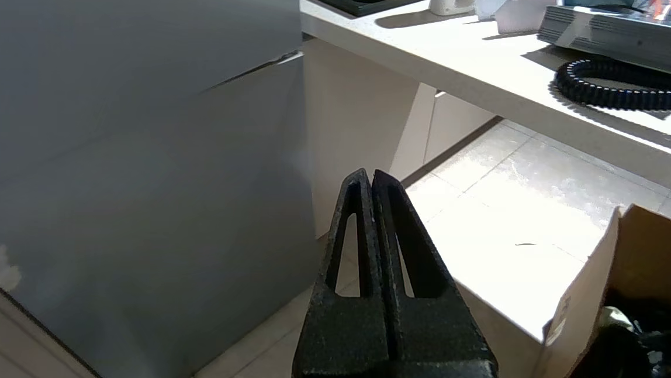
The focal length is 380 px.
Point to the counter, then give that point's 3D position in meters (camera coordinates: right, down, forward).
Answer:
(489, 58), at (0.228, -0.193, 0.557)

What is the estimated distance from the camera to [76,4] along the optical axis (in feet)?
1.452

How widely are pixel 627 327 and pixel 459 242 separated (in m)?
0.522

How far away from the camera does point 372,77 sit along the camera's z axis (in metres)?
0.987

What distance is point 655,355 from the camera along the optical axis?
1.013m

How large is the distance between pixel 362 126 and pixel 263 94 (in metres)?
0.429

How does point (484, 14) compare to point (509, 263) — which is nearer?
point (484, 14)

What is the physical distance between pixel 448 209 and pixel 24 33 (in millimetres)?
1320

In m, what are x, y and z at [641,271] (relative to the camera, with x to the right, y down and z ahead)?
(0.855, 0.230, 1.034)

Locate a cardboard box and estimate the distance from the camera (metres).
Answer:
(635, 275), 1.051 metres

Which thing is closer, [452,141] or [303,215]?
[303,215]

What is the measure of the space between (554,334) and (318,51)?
0.957 metres

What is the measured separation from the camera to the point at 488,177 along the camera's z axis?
5.183 feet

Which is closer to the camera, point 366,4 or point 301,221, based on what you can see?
point 366,4

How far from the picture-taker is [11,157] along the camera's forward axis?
0.473 meters

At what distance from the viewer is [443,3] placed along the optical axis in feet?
2.233

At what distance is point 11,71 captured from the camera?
43.2cm

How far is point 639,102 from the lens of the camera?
42.6 cm

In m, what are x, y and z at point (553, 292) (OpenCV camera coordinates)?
(0.697, 0.330, 1.188)
